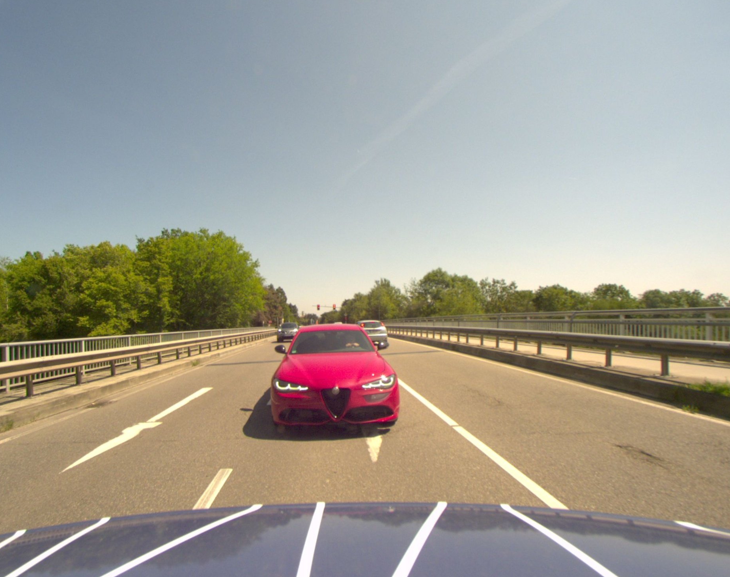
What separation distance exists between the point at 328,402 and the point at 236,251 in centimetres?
4407

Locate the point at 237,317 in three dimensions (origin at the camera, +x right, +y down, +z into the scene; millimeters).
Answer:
(-17801, 3934, 47303)

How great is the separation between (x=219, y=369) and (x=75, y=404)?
6.01m

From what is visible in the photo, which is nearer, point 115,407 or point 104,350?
point 115,407

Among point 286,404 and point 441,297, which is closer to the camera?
point 286,404

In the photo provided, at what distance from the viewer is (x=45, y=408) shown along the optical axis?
18.7 feet

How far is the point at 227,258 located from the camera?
43163mm

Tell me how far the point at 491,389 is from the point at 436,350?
29.8 ft

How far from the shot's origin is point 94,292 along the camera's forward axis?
31971mm

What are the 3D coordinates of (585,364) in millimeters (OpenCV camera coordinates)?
(5711, 2058, 10152)

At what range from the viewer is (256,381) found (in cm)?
958

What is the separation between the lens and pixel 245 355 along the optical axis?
56.2 ft

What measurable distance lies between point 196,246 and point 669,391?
153ft

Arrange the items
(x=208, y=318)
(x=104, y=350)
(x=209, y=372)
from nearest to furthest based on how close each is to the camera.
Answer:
(x=104, y=350) < (x=209, y=372) < (x=208, y=318)

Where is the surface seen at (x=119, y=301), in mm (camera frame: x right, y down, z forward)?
(-24185, 1224, 32448)

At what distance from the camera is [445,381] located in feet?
30.0

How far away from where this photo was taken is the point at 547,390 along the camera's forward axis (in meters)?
8.03

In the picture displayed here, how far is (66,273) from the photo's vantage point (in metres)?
33.9

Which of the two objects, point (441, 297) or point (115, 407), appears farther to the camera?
point (441, 297)

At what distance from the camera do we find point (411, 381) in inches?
362

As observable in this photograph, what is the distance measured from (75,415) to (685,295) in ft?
338

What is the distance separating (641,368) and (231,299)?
1829 inches

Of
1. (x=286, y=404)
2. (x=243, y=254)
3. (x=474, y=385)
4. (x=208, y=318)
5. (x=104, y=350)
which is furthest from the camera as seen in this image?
(x=243, y=254)
